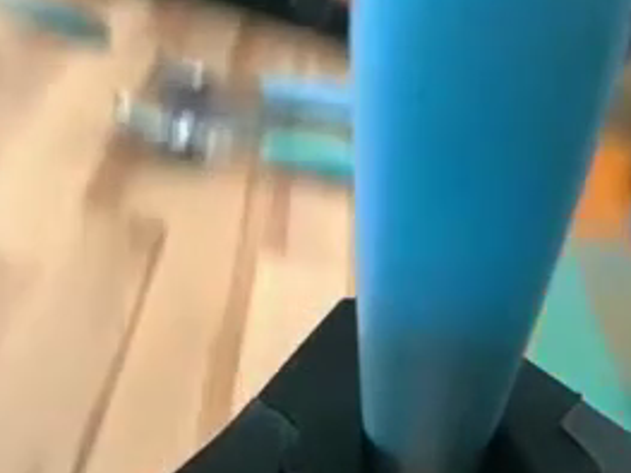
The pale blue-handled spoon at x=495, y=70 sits 1.9 inches from the camera.
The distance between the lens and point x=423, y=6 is 1.8 inches.
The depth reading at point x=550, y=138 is 2.0 inches.
